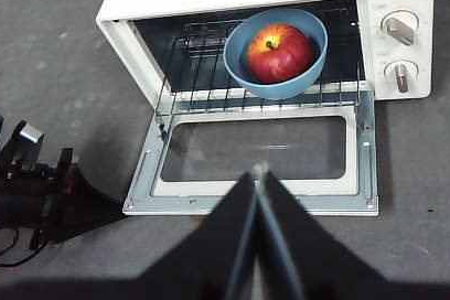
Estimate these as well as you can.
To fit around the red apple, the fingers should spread 68 mm.
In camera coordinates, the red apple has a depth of 532 mm.
